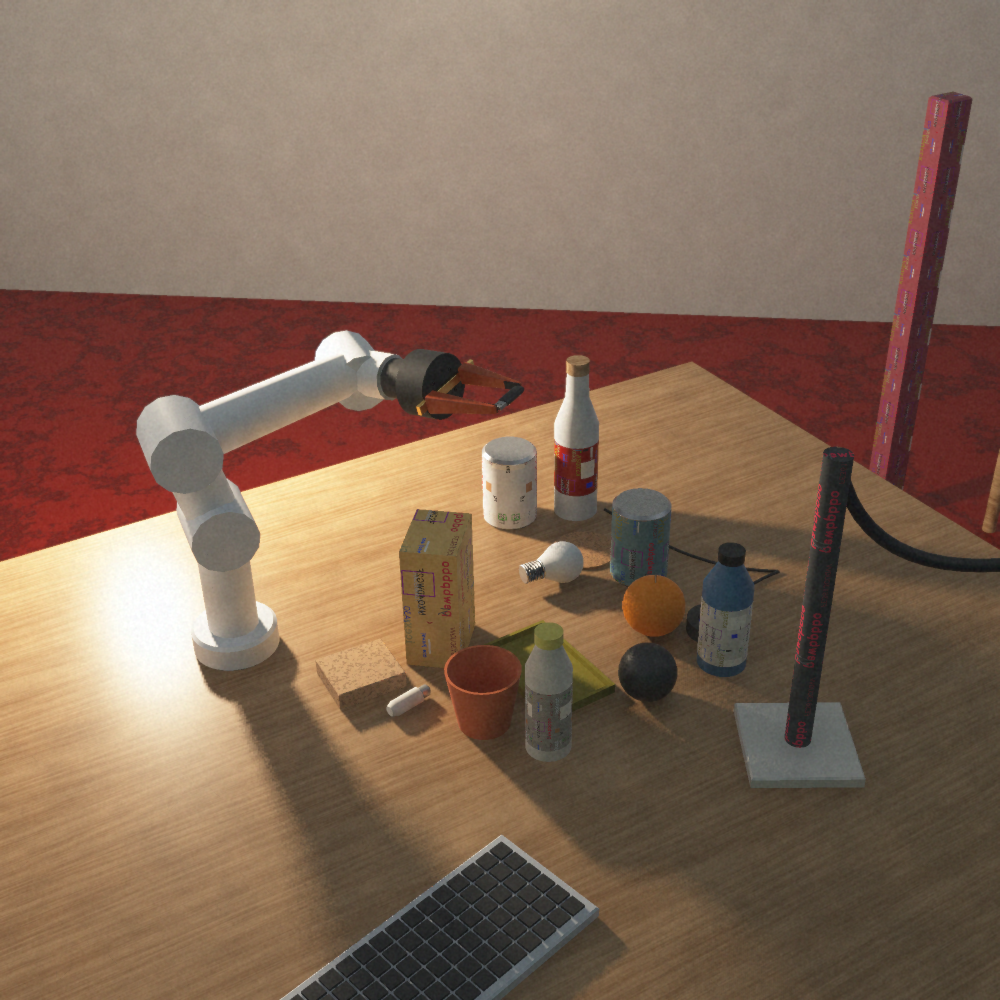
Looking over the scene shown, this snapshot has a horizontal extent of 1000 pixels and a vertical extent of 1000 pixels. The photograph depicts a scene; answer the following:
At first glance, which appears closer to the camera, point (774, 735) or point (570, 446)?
point (774, 735)

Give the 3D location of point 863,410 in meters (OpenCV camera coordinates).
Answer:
(0.938, -0.231, 3.315)

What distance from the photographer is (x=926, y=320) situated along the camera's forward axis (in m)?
2.620

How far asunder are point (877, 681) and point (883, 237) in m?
2.453

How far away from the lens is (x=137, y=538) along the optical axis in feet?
5.760

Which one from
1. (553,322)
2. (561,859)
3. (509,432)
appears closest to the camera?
(561,859)

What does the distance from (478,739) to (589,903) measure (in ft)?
0.858

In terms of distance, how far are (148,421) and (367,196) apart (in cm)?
252.7

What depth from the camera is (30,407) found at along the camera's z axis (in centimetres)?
340.1

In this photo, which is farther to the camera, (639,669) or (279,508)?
(279,508)

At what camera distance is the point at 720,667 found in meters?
1.483

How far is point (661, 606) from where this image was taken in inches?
59.58

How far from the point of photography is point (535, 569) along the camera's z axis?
1.619 metres

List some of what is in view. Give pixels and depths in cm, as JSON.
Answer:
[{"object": "bottle", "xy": [548, 696], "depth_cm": 132.8}, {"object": "plug", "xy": [509, 397], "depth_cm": 152.8}]

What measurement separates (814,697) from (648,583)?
0.884ft

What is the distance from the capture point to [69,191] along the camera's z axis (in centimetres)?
388.4

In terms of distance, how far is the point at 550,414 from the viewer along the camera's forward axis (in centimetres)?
203.9

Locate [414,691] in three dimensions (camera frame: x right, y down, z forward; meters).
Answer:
(-0.096, 0.216, 1.449)
